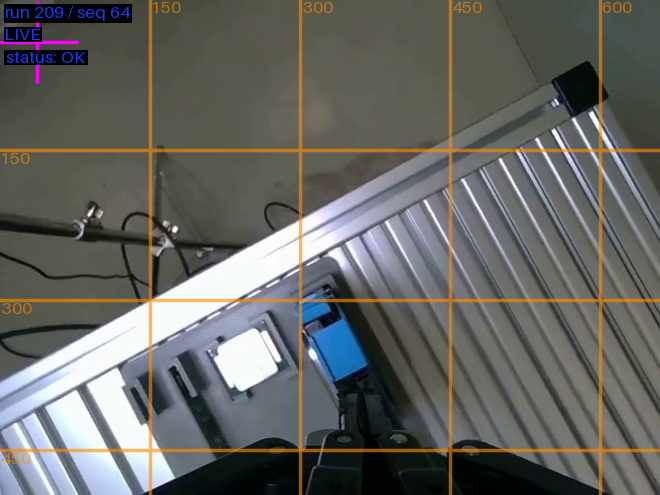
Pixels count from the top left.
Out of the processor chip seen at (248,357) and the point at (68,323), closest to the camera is the processor chip seen at (248,357).
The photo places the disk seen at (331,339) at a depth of 20 centimeters.
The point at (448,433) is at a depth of 36 centimeters.
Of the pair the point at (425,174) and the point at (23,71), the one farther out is the point at (23,71).
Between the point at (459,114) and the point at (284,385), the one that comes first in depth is the point at (284,385).
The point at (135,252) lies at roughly 118 centimeters from the camera.
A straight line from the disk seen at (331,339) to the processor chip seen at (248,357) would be 16 centimeters long.
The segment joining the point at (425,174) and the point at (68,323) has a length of 120 centimeters.
